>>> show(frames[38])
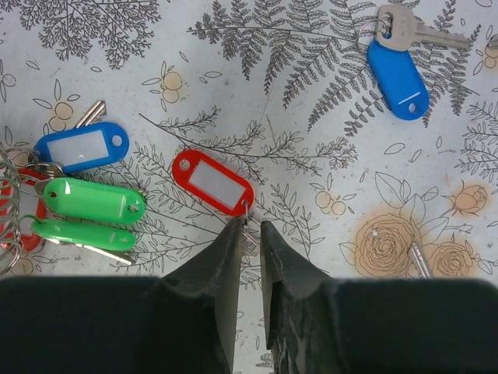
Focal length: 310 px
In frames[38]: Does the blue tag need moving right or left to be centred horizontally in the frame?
left
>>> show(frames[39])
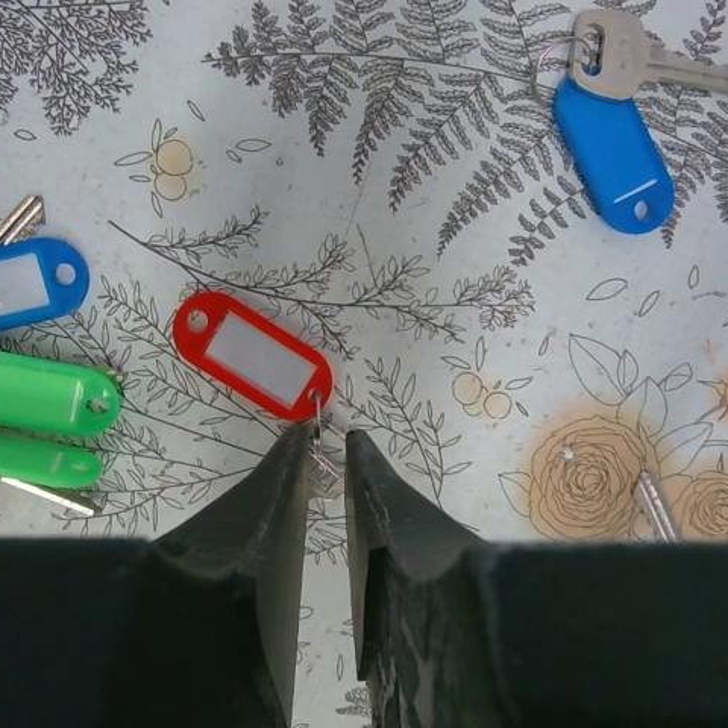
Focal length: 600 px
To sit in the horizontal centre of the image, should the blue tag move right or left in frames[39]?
left
